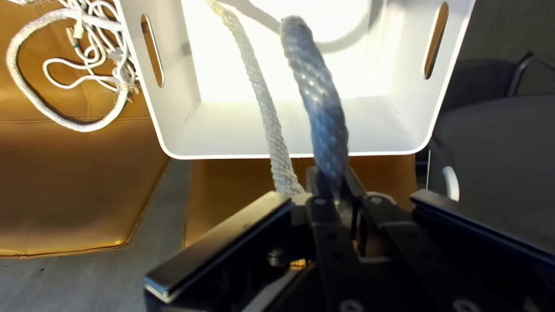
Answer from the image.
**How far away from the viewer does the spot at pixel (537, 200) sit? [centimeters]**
93.1 cm

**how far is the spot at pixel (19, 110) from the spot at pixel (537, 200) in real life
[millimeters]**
1317 mm

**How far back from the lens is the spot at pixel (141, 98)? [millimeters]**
595 mm

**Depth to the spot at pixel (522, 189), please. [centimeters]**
93.4 cm

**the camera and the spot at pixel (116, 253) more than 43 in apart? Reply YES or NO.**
NO

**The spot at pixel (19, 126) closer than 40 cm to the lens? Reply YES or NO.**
NO

